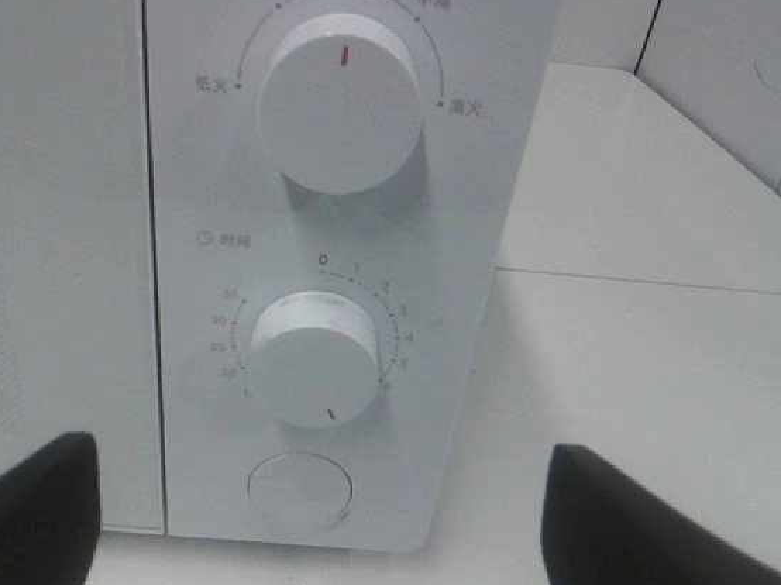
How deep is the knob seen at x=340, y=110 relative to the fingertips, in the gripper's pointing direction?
Roughly 5.8 centimeters.
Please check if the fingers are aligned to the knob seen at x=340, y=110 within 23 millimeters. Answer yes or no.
No.
